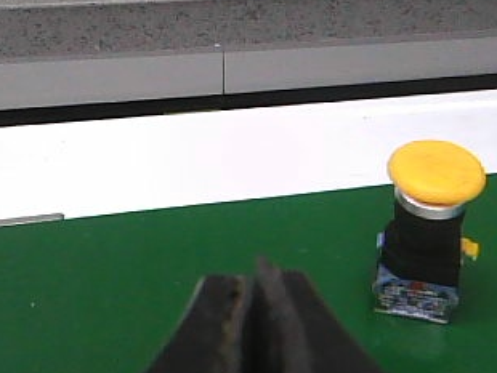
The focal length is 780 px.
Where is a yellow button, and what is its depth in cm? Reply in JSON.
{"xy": [433, 172], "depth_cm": 31.4}
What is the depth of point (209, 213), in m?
0.40
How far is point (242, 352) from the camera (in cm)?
10.7
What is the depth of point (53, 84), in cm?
57.6
